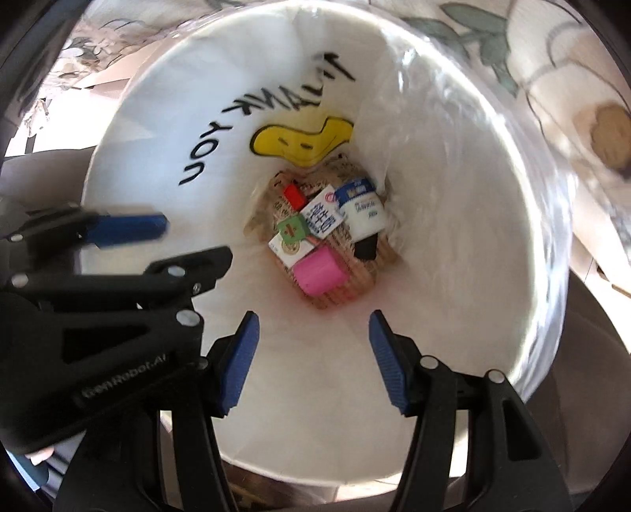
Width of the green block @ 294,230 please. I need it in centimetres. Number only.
3.9
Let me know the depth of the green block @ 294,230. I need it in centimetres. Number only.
31.7
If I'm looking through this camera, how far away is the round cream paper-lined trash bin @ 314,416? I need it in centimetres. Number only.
15.5
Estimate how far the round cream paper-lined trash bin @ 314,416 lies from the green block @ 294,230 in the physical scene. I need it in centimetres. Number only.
22.7
